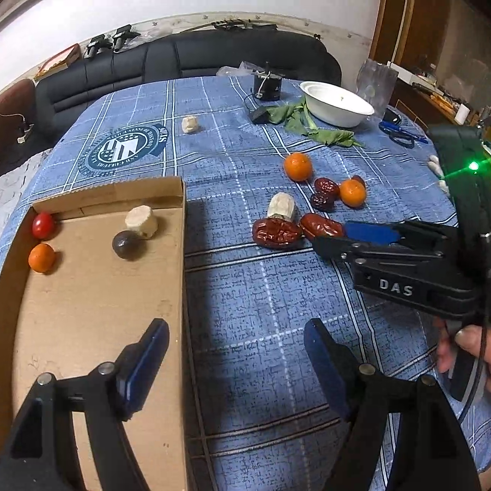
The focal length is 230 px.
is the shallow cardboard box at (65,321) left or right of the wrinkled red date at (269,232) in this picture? left
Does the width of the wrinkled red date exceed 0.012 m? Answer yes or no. yes
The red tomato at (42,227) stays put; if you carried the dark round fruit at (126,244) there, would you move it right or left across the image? left
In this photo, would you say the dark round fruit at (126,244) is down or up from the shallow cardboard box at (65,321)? up
